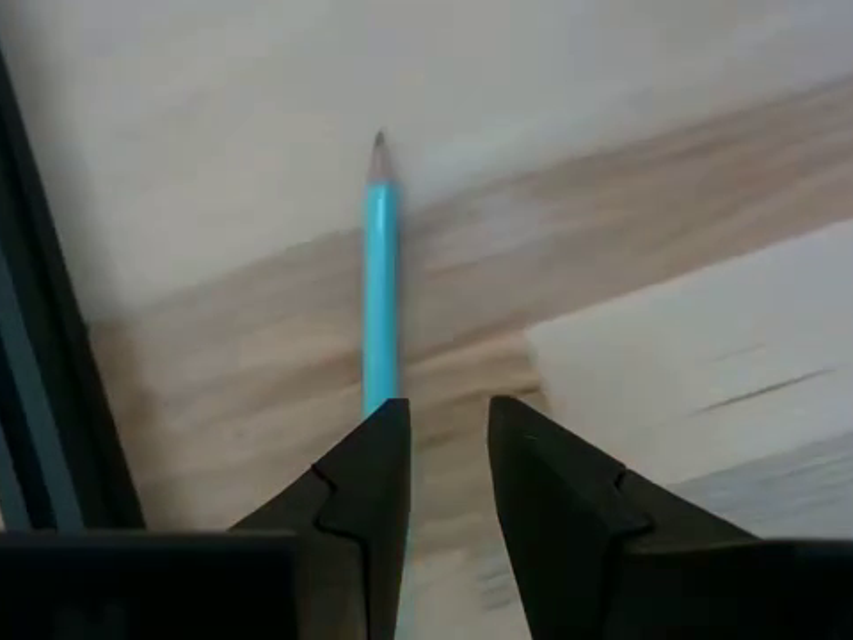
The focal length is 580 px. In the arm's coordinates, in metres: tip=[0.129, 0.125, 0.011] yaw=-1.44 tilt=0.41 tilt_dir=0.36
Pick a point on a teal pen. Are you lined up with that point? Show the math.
Teal pen: at (382, 196)
Spot straight below the gripper: (454, 412)
Error right in the image ≈ -0.017 m
Error up in the image ≈ 0.052 m
Image right, in the arm's axes = (cos(yaw), sin(yaw)) = (cos(-1.44), sin(-1.44)) = (0.130, -0.991)
Image up, in the arm's axes = (-sin(yaw), cos(yaw)) = (0.991, 0.130)
Move = error right × image right + error up × image up = -0.017 × (0.130, -0.991) + 0.052 × (0.991, 0.130) = (0.049, 0.024) m
Target = tip + move = (0.129, 0.125) + (0.049, 0.024) = (0.178, 0.149) m
Distance to move = √(0.049² + 0.024²) = 0.055 m
Lined up (within 0.02 m)? 0.055 ≥ 0.02, so no
